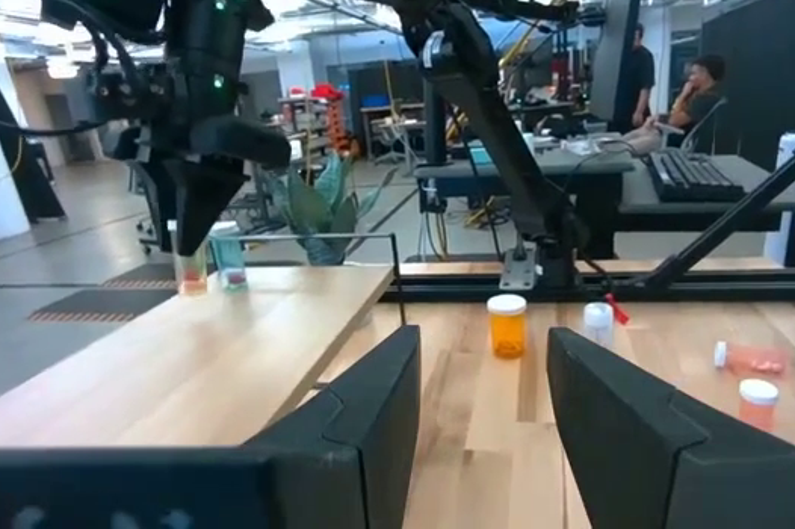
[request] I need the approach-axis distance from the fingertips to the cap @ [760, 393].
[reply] 22.6 cm.
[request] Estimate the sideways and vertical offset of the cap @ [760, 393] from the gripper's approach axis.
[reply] Right 24.0 cm, then down 17.2 cm.
